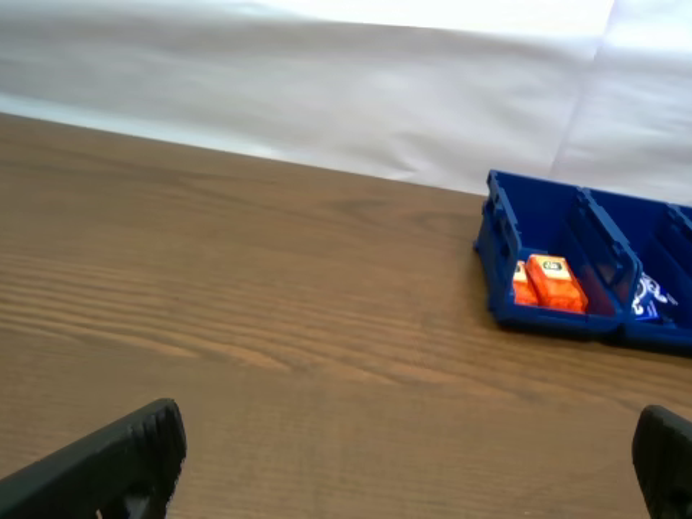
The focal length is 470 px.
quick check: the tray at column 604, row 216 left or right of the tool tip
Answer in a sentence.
Horizontally, the tray at column 604, row 216 is offset from the gripper to the right.
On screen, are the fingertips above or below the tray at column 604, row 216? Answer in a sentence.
The fingertips appear below the tray at column 604, row 216 in the picture.
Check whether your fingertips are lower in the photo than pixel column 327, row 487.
No.
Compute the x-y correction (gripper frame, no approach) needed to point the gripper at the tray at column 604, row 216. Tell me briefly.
It's 161 mm right and 76 mm down.
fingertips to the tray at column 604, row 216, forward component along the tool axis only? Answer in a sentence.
The gripper's remaining advance to be level with the tray at column 604, row 216 is 328 mm.
